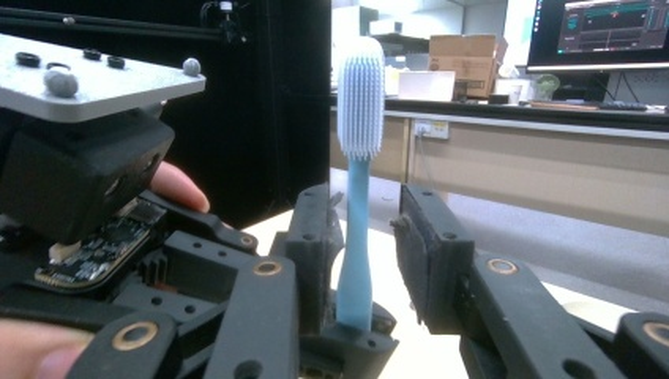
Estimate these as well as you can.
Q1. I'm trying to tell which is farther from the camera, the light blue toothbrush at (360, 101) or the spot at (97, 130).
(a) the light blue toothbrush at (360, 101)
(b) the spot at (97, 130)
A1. b

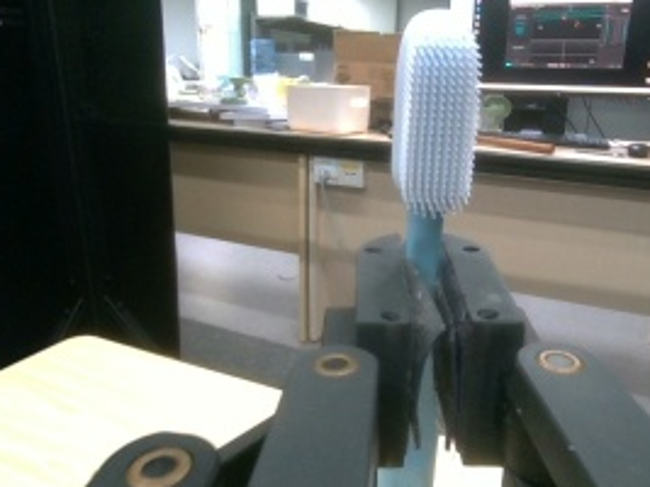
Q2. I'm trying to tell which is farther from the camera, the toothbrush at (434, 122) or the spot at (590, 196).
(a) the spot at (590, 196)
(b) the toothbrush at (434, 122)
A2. a

